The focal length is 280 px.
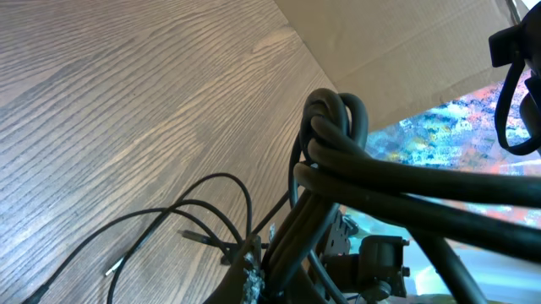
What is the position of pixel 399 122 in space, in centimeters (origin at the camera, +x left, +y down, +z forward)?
(-40.5, -9.4, 86.5)

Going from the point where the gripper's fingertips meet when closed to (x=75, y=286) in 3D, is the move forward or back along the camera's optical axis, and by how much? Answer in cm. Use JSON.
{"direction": "forward", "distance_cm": 17.4}

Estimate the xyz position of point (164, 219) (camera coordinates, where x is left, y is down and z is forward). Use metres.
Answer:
(0.138, 0.086, 0.353)

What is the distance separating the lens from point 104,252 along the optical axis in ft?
0.969

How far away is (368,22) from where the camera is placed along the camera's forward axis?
28.47 inches

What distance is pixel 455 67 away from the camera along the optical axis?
0.710m

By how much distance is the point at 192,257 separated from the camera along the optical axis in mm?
362

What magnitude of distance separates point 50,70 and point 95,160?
11.9 centimetres

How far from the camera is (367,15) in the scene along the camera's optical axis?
715 millimetres

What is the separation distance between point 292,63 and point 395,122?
0.391 m

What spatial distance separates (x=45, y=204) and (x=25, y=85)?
13.4 centimetres

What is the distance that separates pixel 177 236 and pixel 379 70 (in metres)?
0.702

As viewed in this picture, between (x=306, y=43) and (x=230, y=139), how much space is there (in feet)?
1.611

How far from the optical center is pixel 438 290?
0.371 meters

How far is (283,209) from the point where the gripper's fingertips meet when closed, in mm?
424

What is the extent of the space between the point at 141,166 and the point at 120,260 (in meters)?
0.115

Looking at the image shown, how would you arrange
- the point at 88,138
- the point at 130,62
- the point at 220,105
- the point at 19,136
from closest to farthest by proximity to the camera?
the point at 19,136 → the point at 88,138 → the point at 130,62 → the point at 220,105

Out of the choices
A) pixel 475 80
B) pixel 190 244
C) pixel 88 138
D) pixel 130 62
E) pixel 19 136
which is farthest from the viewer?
pixel 475 80

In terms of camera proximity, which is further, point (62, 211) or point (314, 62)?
point (314, 62)

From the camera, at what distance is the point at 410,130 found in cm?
86.7

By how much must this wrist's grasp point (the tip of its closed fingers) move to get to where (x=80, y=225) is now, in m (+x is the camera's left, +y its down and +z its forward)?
(0.201, 0.043, 0.194)

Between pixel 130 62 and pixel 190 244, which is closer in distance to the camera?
pixel 190 244

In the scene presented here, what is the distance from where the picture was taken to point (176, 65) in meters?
0.452

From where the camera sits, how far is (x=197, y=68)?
483 millimetres

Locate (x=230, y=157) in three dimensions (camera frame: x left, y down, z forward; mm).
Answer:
(69, 8, 466)

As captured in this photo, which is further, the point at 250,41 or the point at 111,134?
the point at 250,41

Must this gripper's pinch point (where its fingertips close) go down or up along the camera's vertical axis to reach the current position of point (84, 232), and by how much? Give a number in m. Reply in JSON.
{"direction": "down", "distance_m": 0.052}
